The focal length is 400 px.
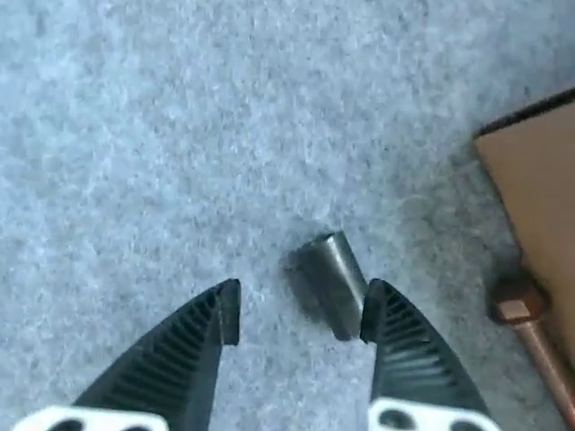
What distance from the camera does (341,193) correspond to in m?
0.148

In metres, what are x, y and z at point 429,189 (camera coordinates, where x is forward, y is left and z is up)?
(0.151, -0.050, 0.010)

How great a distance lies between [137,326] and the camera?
143mm

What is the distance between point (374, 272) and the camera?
0.149m

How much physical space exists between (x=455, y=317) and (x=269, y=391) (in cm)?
7.4

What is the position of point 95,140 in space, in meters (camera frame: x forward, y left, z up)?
(0.142, 0.069, 0.026)

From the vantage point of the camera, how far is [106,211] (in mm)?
142

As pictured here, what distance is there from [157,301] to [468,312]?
0.372 feet

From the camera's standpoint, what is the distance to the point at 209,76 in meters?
0.145

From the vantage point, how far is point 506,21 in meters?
0.154

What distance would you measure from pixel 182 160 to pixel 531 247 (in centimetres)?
12.7

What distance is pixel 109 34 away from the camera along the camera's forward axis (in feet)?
0.469

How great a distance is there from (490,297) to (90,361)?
14.6 centimetres

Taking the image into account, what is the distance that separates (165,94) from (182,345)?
9.0cm

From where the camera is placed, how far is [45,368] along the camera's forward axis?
0.141m

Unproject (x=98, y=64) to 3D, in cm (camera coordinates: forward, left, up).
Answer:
(14.2, 6.9, 5.3)

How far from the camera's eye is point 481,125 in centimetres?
15.3

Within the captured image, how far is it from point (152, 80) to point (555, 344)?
0.173 metres
